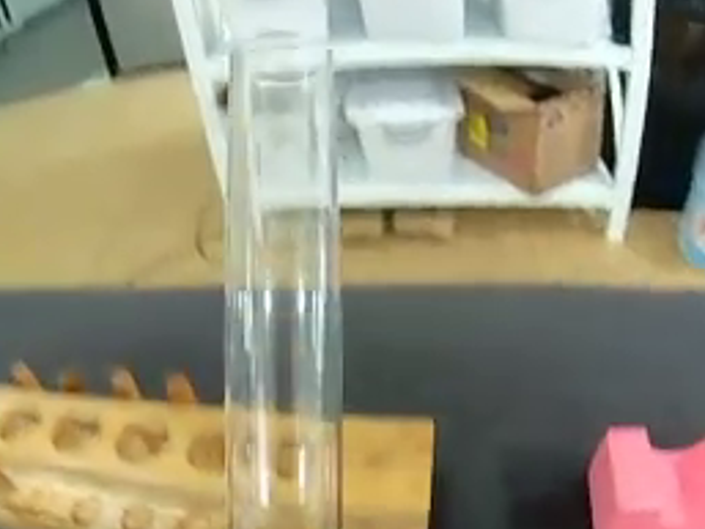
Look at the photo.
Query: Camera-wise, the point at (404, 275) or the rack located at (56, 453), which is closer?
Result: The rack located at (56, 453)
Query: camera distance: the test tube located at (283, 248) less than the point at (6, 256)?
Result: Yep
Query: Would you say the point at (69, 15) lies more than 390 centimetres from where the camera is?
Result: Nope
